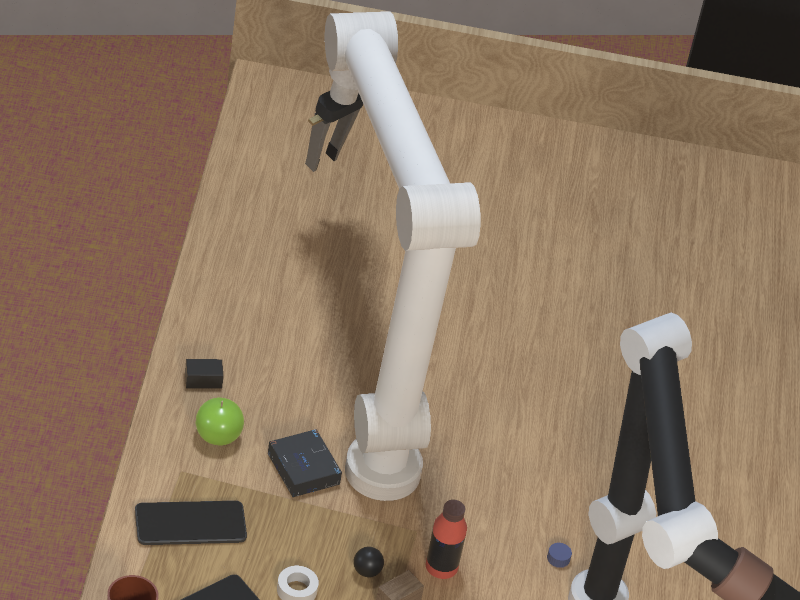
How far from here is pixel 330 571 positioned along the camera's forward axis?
3602 millimetres

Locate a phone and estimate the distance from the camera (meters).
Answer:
[190, 522], 3.622 meters

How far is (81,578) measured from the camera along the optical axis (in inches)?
185.68

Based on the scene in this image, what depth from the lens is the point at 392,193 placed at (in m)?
4.190

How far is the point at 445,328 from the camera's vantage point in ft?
13.062

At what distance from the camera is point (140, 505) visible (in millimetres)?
3632

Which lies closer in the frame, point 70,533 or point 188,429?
point 188,429

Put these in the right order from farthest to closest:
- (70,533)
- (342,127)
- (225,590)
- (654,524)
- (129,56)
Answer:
(129,56) → (70,533) → (342,127) → (225,590) → (654,524)

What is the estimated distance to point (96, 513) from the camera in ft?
15.853

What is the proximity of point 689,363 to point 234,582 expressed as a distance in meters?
0.858

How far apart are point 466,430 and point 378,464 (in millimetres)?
196

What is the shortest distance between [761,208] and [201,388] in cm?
104.5

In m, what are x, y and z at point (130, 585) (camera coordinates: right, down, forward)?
(-0.361, 0.382, 3.459)

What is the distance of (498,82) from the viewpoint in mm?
4347

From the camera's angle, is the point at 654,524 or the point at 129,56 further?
the point at 129,56

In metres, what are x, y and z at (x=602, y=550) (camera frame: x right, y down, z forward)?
(0.275, 0.341, 3.515)

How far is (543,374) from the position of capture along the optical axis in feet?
12.917

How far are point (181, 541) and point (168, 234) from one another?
1.877 metres
